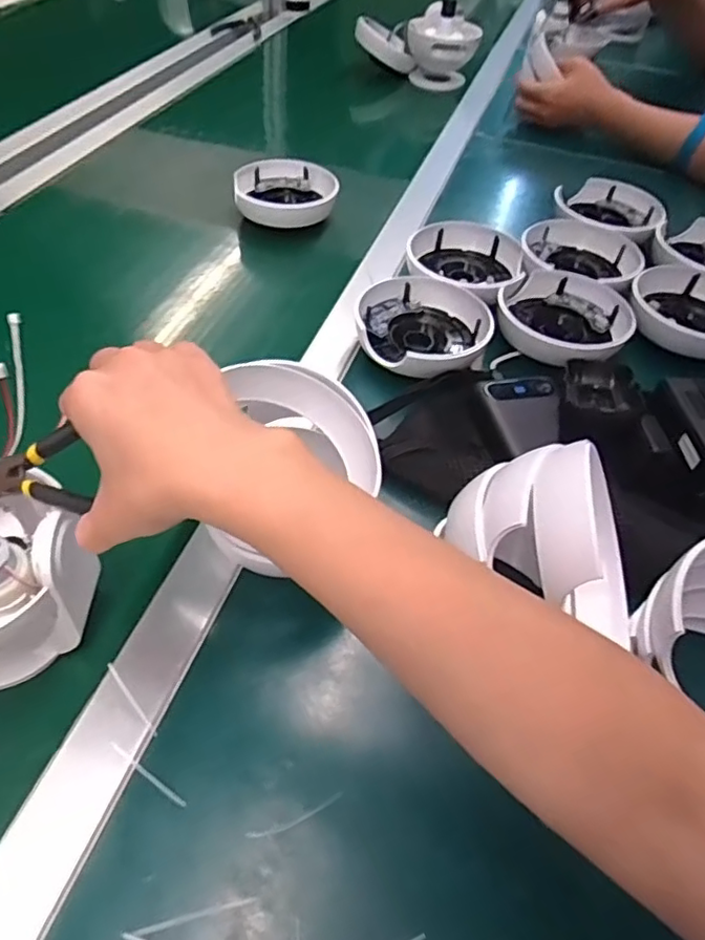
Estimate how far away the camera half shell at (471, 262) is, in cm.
60.6
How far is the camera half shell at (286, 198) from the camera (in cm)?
70.6
